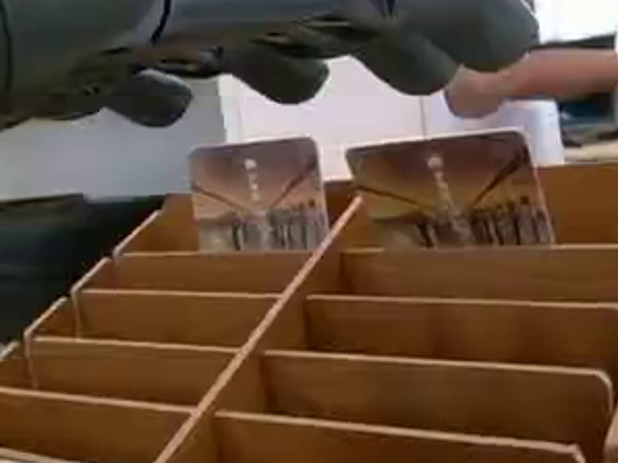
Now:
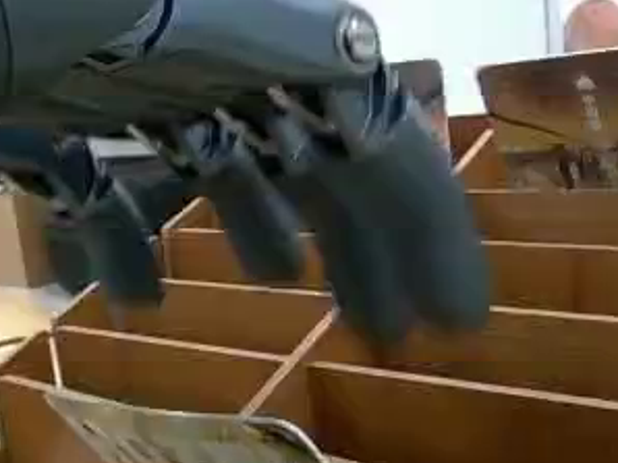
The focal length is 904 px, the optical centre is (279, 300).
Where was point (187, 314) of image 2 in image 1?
[102, 372]
